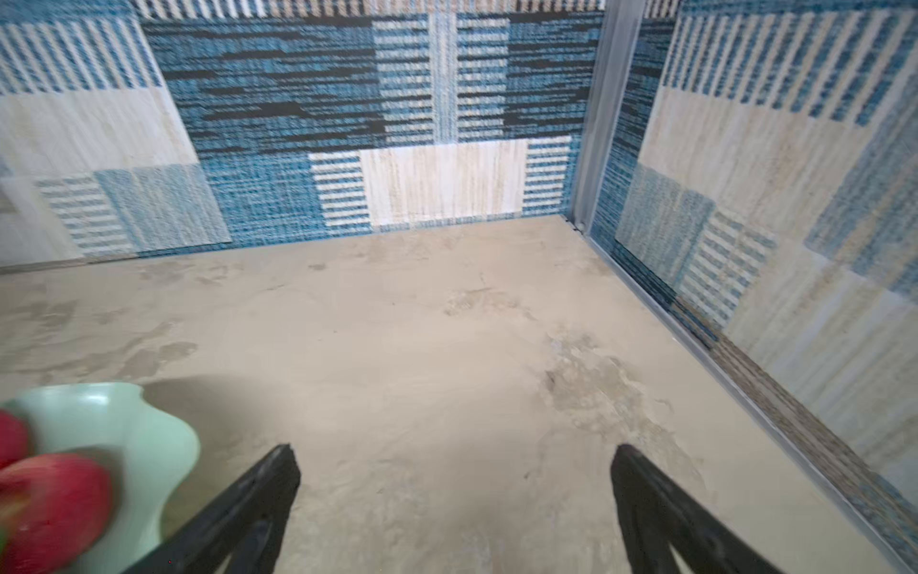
Fingertips to the fruit bowl @ 93,419: how far (m)? around 0.255 meters
